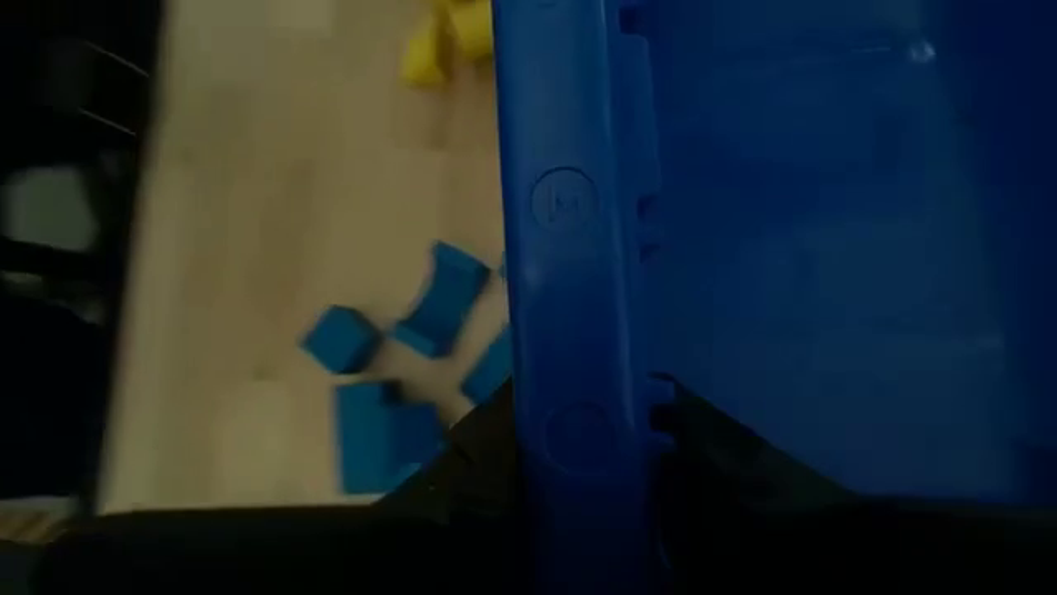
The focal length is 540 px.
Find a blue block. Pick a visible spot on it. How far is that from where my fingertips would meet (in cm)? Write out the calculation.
Where the fingertips would meet: pixel (583, 391), depth ≈ 10.9 cm
Blue block: pixel (431, 328), depth ≈ 30.6 cm
Ahead = object depth - fingertip depth = 30.6 - 10.9 = 19.7 cm
Right of the fingertips ≈ -6.7 cm
Down from the fingertips ≈ -0.2 cm
Total distance = √(ahead² + right² + down²) = √(19.7² + (-6.7)² + (-0.2)²) = 20.8 cm
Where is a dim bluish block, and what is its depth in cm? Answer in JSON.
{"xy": [390, 435], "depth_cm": 29.8}
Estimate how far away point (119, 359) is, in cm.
34.4
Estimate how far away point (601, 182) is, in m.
0.07
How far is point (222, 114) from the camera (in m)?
0.35
